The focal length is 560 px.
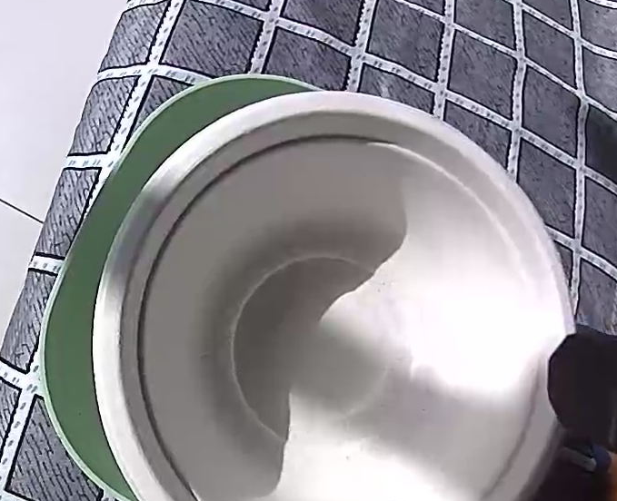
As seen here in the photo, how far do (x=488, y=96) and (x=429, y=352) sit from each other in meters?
0.124

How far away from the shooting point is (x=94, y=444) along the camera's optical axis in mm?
120

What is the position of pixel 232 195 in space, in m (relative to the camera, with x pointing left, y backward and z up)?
(0.017, -0.130, 0.013)

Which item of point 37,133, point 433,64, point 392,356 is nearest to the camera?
point 392,356

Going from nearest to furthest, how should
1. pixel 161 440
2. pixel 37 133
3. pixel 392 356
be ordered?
pixel 161 440
pixel 392 356
pixel 37 133

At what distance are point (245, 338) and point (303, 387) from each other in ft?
0.068

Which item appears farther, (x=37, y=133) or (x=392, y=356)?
(x=37, y=133)

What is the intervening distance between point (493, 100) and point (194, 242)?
15.6cm

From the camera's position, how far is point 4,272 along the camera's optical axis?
1.973ft

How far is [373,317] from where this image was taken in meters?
0.157

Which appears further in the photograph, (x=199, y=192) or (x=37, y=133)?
(x=37, y=133)

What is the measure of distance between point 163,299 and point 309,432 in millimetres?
58

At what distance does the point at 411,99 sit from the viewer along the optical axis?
0.681ft

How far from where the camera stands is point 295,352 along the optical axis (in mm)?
152

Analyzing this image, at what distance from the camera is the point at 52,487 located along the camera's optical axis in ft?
0.469

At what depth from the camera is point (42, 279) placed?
0.529 ft

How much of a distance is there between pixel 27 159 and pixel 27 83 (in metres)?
0.113

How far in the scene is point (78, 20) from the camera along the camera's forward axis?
0.695 meters

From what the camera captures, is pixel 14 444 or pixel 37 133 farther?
pixel 37 133

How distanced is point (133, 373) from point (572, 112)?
0.221m

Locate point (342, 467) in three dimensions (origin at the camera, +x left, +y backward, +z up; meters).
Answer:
(-0.011, -0.143, -0.057)

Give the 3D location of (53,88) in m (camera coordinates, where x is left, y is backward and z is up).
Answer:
(0.318, -0.665, 0.226)

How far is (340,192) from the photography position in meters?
0.144
